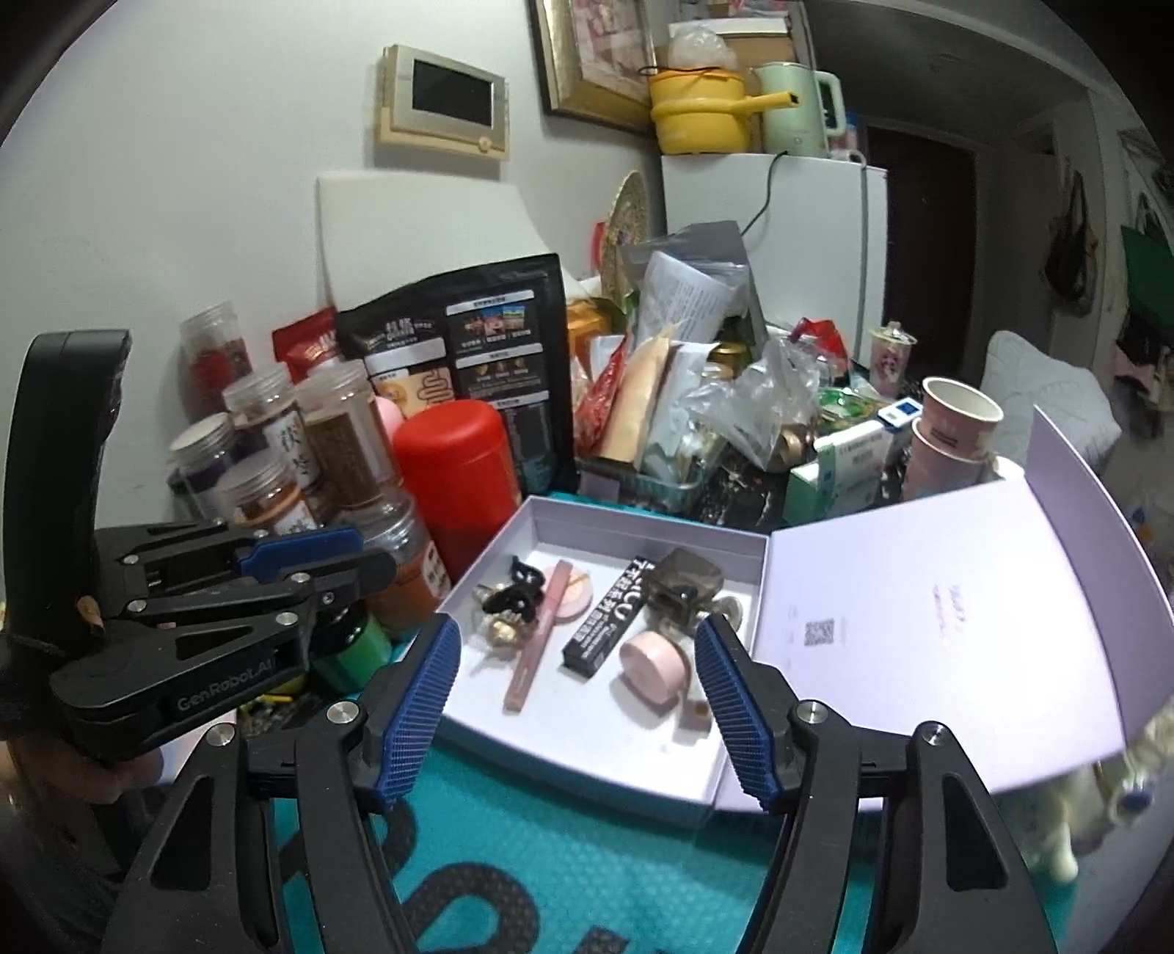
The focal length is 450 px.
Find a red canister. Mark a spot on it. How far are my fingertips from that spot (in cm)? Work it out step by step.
Where the fingertips would meet: at (581, 625), depth ≈ 12.9 cm
Red canister: at (454, 459), depth ≈ 34.9 cm
Ahead = object depth - fingertip depth = 34.9 - 12.9 = 22.0 cm
Right of the fingertips ≈ -9.9 cm
Down from the fingertips ≈ -7.0 cm
Straight-line distance = √(ahead² + right² + down²) = √(22.0² + (-9.9)² + (-7.0)²) = 25.1 cm
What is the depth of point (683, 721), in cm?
28.0
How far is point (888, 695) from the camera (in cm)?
17.4
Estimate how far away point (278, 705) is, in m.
0.309
